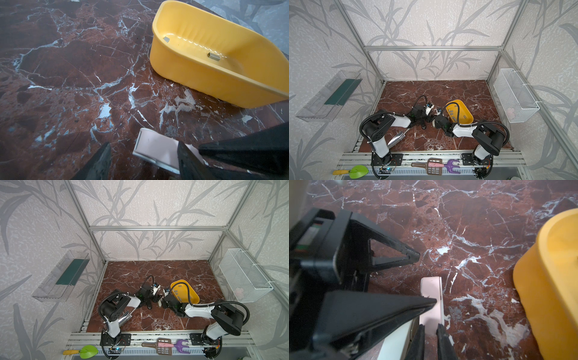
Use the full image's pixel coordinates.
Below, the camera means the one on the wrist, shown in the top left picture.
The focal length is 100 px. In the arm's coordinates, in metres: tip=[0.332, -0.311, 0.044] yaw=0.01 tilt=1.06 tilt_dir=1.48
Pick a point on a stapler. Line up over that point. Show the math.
Stapler: at (156, 148)
Spot straight below the gripper: (141, 149)
Error right in the picture ≈ 0.015 m
Error up in the picture ≈ 0.001 m
Picture right, in the arm's axes = (cos(yaw), sin(yaw)) = (cos(0.01), sin(0.01)) = (1.000, 0.010)
Picture up, in the arm's axes = (-sin(yaw), cos(yaw)) = (-0.010, 1.000)
Move = error right × picture right + error up × picture up = 0.015 × (1.000, 0.010) + 0.001 × (-0.010, 1.000) = (0.015, 0.001) m
Goal = tip + move = (0.332, -0.311) + (0.015, 0.001) = (0.347, -0.310) m
Length of the move = √(0.015² + 0.001²) = 0.015 m
Lined up to begin with (within 0.02 m)? 0.015 < 0.02, so yes
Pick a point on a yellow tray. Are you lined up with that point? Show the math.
Yellow tray: at (187, 68)
Spot straight below the gripper: (141, 149)
Error right in the picture ≈ 0.063 m
Error up in the picture ≈ 0.092 m
Picture right, in the arm's axes = (cos(yaw), sin(yaw)) = (cos(0.01), sin(0.01)) = (1.000, 0.010)
Picture up, in the arm's axes = (-sin(yaw), cos(yaw)) = (-0.010, 1.000)
Move = error right × picture right + error up × picture up = 0.063 × (1.000, 0.010) + 0.092 × (-0.010, 1.000) = (0.062, 0.093) m
Goal = tip + move = (0.332, -0.311) + (0.062, 0.093) = (0.394, -0.218) m
Length of the move = √(0.062² + 0.093²) = 0.112 m
Lined up (within 0.02 m)? 0.112 ≥ 0.02, so no
